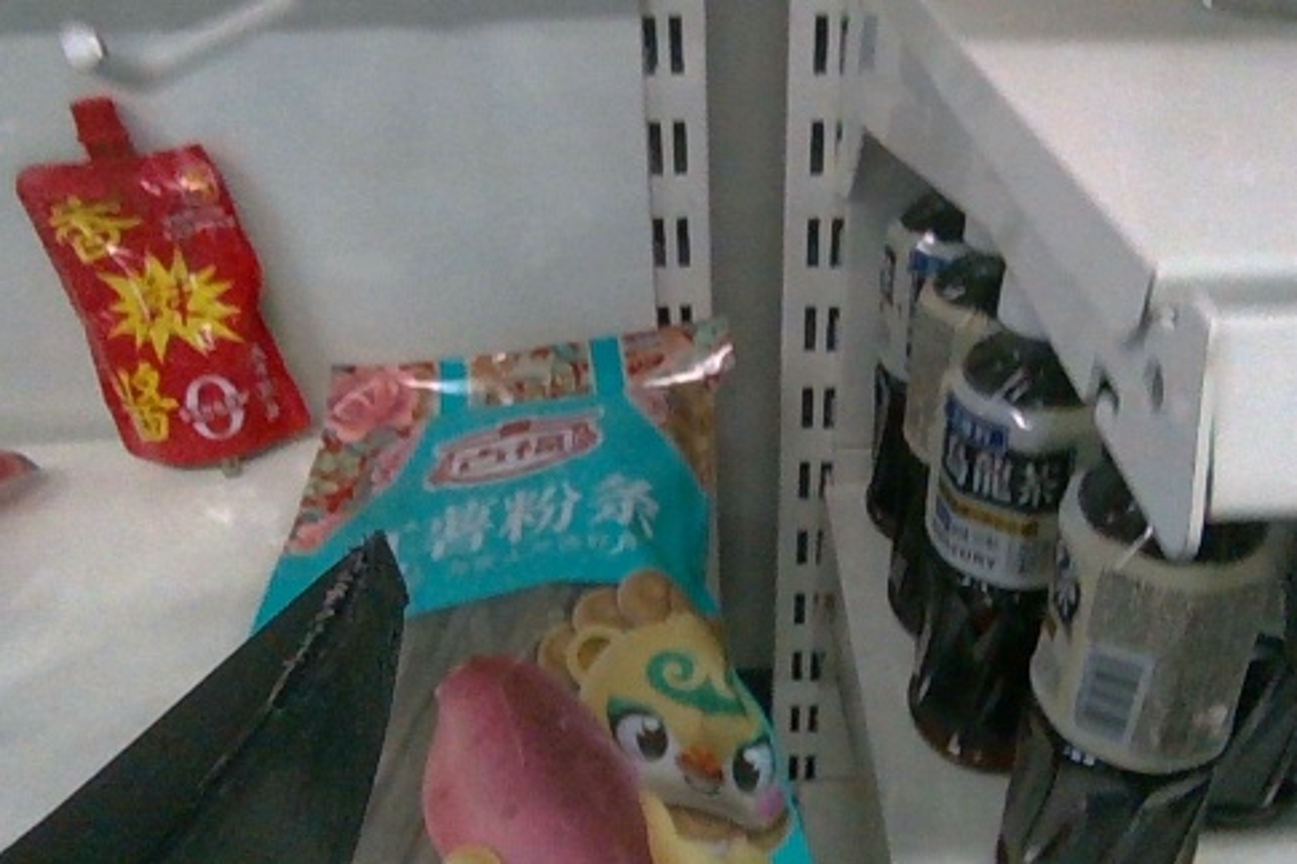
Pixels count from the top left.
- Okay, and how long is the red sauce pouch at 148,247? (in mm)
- 177 mm
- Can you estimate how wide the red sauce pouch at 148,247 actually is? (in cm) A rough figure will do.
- 9 cm
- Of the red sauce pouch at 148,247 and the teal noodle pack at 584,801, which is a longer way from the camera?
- The red sauce pouch
